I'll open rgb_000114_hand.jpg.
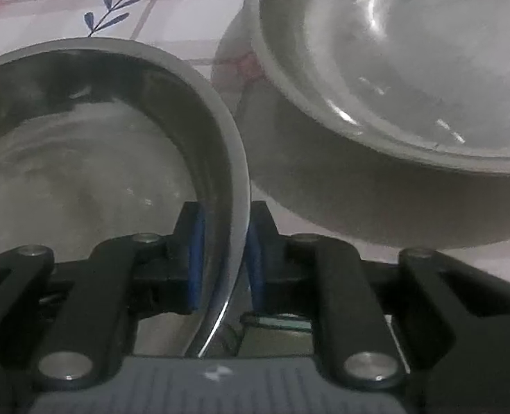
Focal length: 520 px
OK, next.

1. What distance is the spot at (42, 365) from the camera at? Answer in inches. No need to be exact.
2 inches.
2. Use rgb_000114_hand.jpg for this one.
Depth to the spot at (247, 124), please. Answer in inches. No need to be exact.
8 inches.
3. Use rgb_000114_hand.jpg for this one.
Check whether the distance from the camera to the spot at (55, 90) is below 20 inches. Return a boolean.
True
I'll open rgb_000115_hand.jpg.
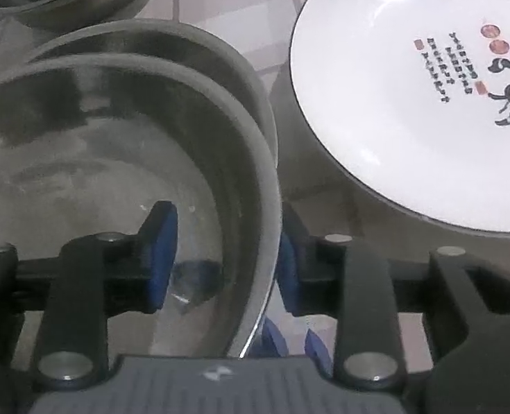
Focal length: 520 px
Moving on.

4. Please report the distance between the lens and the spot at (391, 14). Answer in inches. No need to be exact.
9 inches.
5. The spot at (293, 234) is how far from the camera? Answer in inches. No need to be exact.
4 inches.
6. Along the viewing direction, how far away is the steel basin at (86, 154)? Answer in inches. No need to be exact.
8 inches.
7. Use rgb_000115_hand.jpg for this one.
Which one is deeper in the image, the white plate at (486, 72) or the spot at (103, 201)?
The white plate at (486, 72).
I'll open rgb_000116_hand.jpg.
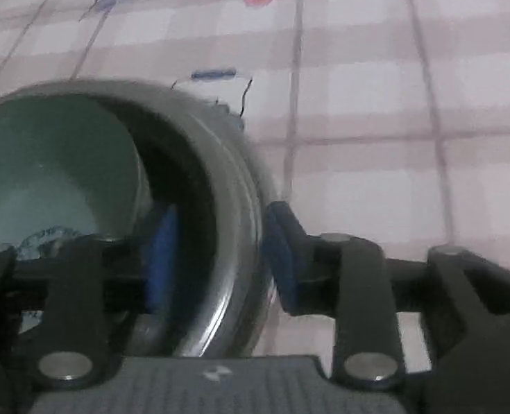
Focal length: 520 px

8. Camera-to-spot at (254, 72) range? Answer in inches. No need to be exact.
12 inches.
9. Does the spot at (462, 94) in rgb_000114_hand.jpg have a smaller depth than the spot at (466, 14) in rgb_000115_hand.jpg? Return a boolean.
True
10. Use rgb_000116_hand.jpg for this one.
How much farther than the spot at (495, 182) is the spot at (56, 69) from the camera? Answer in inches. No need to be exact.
4 inches.
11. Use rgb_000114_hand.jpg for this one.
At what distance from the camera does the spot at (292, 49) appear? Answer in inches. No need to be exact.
8 inches.
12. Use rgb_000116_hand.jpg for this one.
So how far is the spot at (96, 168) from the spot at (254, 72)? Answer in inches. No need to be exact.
5 inches.
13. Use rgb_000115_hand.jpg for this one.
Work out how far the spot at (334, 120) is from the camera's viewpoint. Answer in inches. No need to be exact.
8 inches.
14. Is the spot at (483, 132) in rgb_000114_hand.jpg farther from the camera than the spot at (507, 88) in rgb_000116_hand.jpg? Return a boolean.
False
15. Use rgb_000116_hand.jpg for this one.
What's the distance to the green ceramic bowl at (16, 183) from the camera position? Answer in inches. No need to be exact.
8 inches.
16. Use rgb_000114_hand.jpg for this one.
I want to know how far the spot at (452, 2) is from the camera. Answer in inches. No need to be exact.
9 inches.
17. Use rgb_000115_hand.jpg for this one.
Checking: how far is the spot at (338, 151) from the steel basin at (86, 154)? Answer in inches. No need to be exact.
4 inches.
